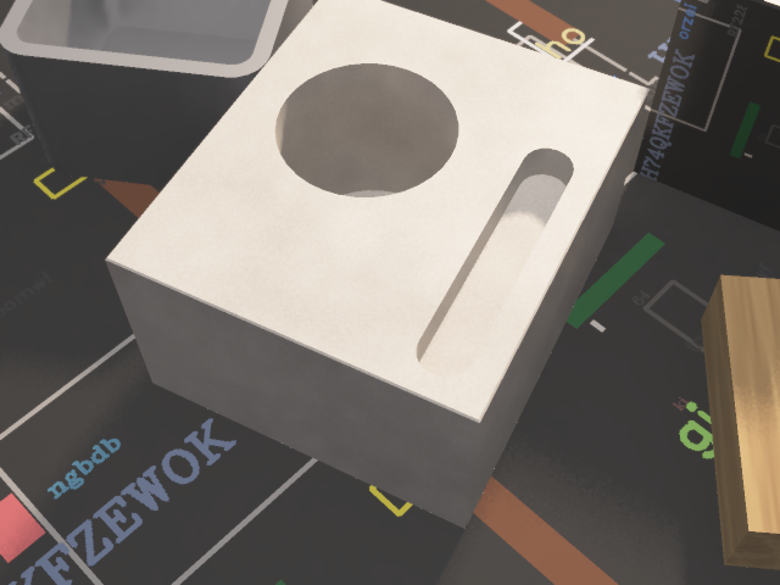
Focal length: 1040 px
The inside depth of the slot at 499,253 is 11 mm.
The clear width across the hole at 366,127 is 52 mm.
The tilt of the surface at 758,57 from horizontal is 90°.
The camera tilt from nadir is 35°.
